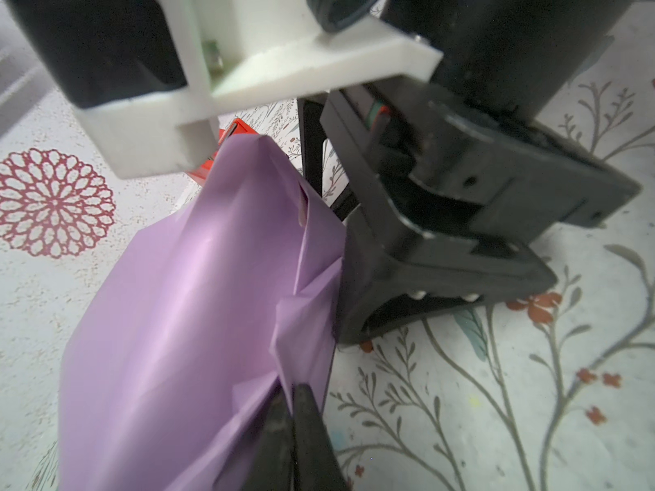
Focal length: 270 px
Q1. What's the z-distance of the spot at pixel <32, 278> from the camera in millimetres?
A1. 370 millimeters

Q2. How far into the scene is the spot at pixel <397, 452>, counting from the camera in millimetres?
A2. 102 millimeters

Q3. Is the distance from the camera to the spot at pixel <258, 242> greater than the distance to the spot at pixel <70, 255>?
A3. no

